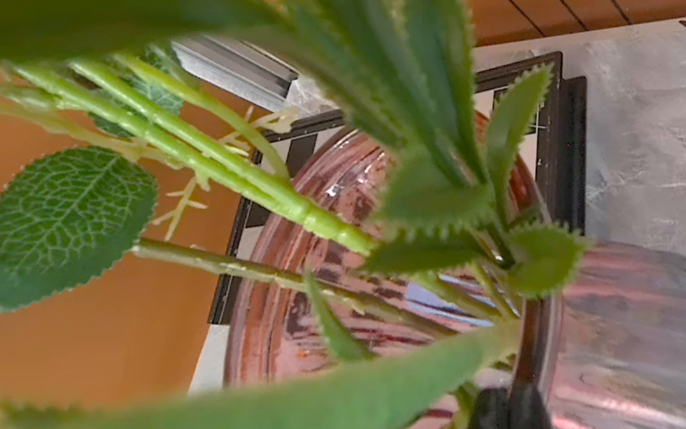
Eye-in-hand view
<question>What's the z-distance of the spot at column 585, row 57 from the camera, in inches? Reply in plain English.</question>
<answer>The spot at column 585, row 57 appears at a camera distance of 13.9 inches.</answer>
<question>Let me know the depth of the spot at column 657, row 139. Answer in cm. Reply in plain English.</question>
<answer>From the lens, the spot at column 657, row 139 is about 30.1 centimetres away.</answer>
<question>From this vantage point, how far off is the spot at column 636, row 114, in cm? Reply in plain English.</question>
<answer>From the lens, the spot at column 636, row 114 is about 31.6 centimetres away.</answer>
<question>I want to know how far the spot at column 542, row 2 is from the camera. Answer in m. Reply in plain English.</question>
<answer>Measured from the camera, the spot at column 542, row 2 is 0.366 metres away.</answer>
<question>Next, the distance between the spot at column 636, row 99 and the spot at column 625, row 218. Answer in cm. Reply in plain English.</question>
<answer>The spot at column 625, row 218 lies at a distance from the spot at column 636, row 99 of about 7.2 centimetres.</answer>
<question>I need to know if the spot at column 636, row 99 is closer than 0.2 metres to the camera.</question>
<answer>No.</answer>
